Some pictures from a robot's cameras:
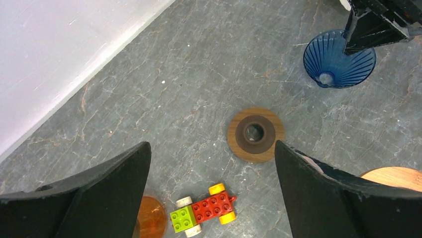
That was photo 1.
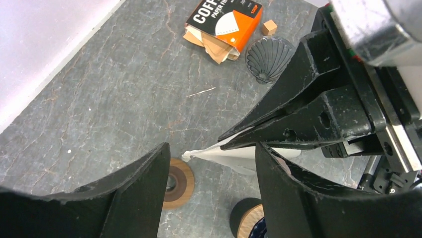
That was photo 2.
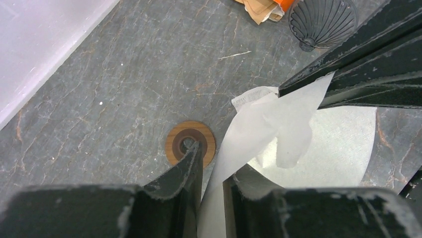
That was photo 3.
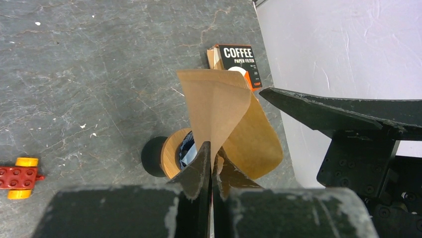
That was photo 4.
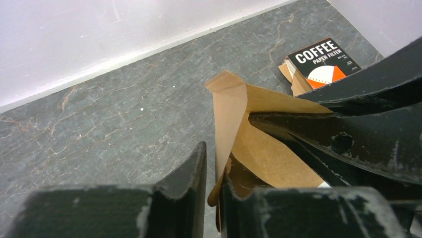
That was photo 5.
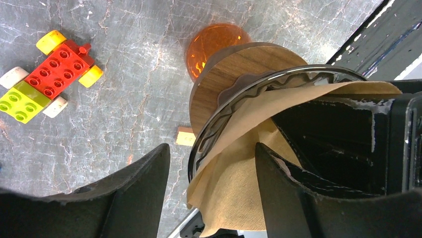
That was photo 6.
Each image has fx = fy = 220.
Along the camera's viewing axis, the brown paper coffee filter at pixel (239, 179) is 13.7 centimetres out.
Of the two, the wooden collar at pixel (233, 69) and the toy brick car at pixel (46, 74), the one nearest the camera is the wooden collar.
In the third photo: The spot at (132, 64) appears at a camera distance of 47.7 centimetres.
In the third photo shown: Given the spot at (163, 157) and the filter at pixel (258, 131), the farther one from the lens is the spot at (163, 157).
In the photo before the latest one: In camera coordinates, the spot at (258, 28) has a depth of 62.2 centimetres.
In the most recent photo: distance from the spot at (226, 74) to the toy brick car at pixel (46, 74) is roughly 20.8 centimetres
